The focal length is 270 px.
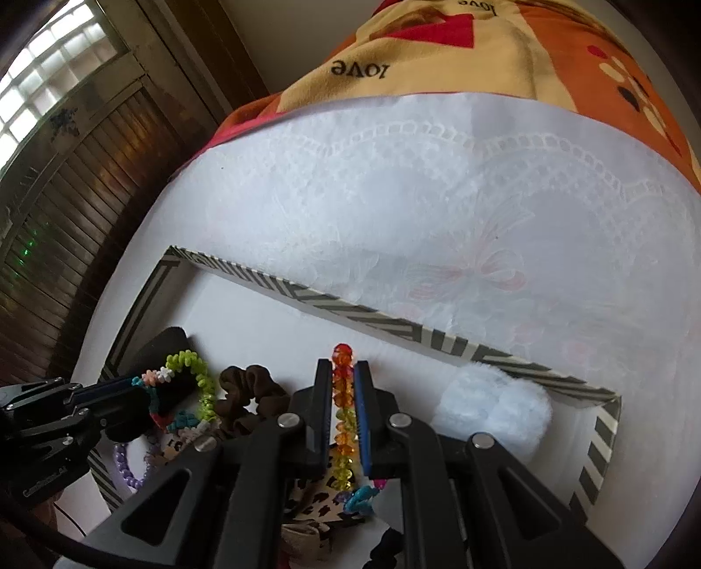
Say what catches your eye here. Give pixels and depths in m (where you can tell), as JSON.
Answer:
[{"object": "orange-and-yellow beaded bracelet", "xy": [343, 385]}, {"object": "white embossed cloth", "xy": [394, 175], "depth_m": 0.149}]

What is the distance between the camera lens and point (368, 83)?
17.3 cm

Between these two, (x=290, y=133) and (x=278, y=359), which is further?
(x=290, y=133)

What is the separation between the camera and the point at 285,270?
0.567ft

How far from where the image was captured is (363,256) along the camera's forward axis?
0.152m

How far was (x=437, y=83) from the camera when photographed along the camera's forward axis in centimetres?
14.1

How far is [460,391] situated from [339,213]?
4.83 inches

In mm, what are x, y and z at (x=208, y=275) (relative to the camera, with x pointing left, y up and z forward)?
(114, 20, 214)

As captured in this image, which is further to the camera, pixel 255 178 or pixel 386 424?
pixel 255 178

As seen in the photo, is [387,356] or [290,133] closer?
[387,356]

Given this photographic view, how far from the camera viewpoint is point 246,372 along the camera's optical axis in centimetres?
14.0

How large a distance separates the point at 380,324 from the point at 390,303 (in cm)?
2.4

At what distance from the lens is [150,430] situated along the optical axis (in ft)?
0.519

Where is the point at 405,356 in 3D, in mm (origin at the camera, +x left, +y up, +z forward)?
(-36, -30, 138)

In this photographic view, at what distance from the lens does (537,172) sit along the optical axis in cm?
11.0

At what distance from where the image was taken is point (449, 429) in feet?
0.296

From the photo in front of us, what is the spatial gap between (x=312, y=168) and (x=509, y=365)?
6.85 inches

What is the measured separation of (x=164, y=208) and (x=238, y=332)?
0.247 meters
